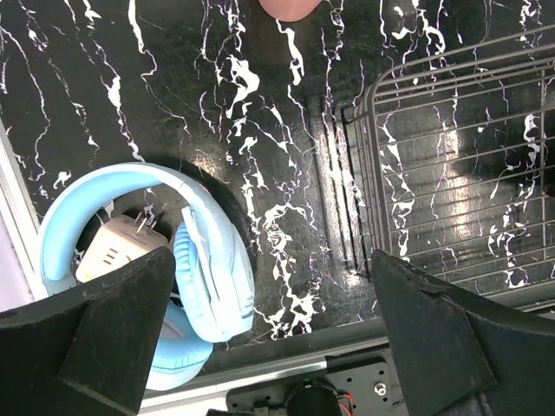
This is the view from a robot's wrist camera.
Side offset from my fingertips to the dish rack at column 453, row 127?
right by 186 mm
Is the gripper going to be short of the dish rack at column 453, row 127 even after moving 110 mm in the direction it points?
yes
